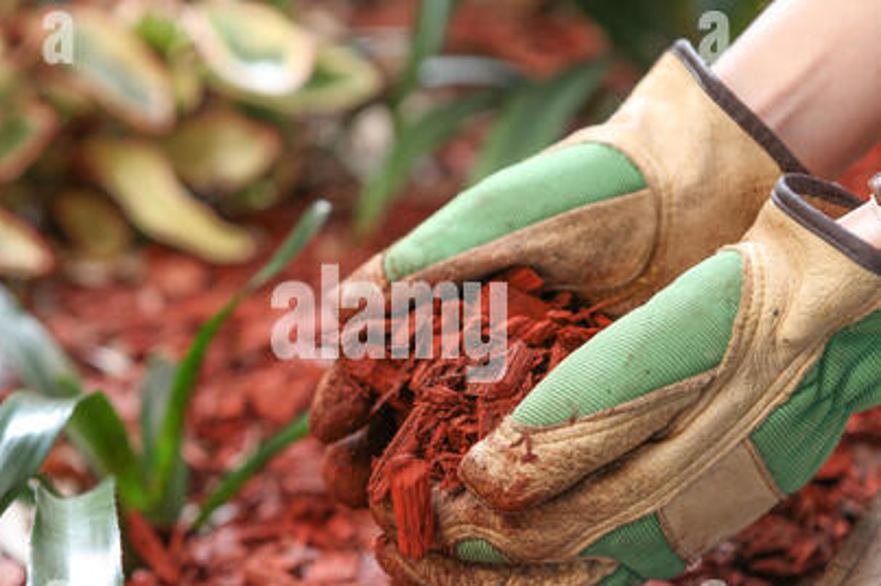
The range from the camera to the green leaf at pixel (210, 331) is 666 millimetres.
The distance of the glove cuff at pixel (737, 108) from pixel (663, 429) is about 141 millimetres.
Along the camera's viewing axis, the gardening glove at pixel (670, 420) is 537 millimetres out.
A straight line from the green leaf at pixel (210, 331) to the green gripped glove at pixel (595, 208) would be 184 millimetres long.
